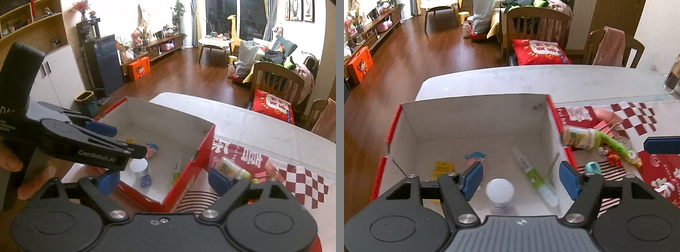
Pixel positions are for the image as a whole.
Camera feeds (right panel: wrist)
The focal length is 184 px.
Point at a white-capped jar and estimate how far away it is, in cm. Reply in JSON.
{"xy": [499, 189], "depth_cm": 24.2}
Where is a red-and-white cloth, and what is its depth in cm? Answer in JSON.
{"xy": [670, 178], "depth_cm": 32.9}
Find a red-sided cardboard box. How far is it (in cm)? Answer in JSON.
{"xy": [480, 114], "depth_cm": 34.0}
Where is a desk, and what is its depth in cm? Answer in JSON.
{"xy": [523, 77], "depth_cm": 54.7}
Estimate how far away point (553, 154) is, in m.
0.31
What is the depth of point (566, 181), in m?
0.12
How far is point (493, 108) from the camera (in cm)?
33.5
